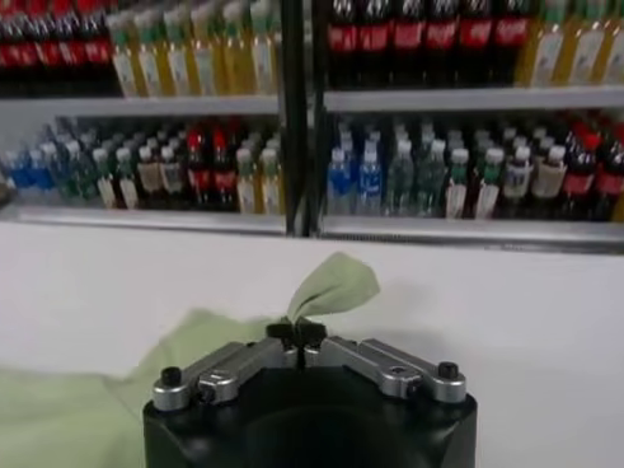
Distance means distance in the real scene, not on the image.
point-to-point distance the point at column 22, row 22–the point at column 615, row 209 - 154.8 cm.
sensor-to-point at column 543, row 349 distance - 28.0 cm.
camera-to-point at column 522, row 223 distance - 108.9 cm.
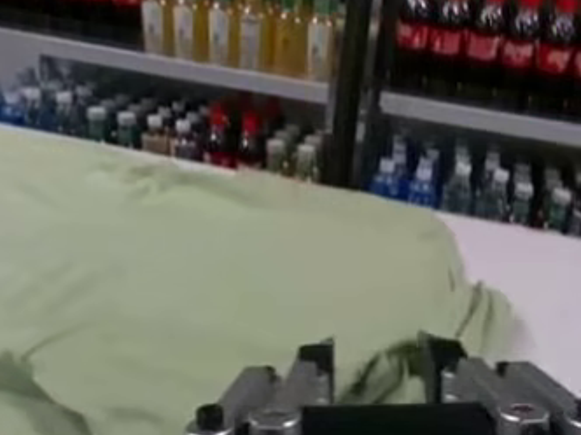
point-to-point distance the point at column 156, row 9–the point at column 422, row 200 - 69.3 cm.
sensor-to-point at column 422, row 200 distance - 123.8 cm.
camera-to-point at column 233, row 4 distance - 124.0 cm.
